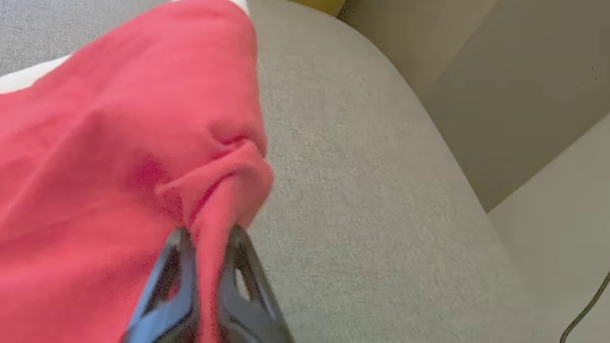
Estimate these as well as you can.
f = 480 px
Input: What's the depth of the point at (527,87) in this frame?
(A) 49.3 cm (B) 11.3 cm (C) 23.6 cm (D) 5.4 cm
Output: A
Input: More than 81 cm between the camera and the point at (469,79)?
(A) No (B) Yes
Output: A
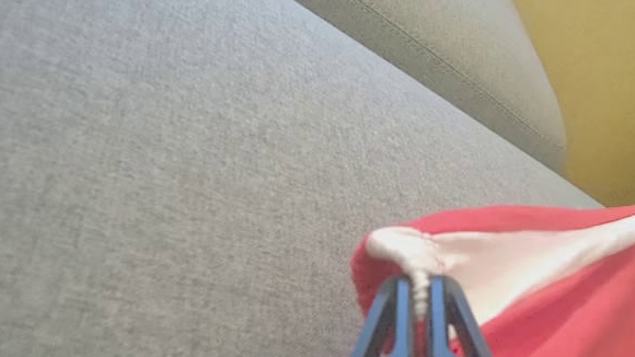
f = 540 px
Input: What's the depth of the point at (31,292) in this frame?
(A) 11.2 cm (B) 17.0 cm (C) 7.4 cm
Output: A
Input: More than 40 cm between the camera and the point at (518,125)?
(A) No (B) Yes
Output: B
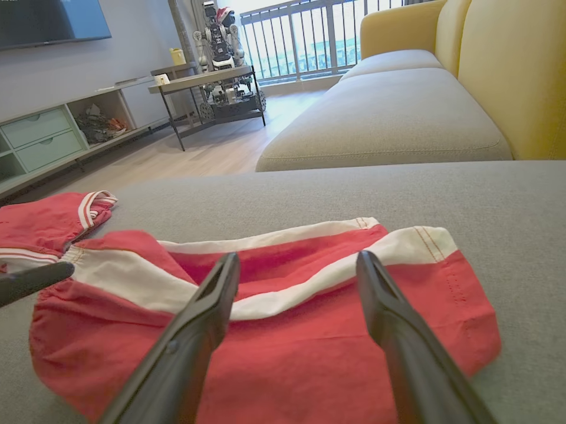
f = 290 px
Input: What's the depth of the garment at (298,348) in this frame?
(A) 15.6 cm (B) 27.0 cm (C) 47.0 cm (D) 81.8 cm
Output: A
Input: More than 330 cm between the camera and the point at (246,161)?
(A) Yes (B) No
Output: B
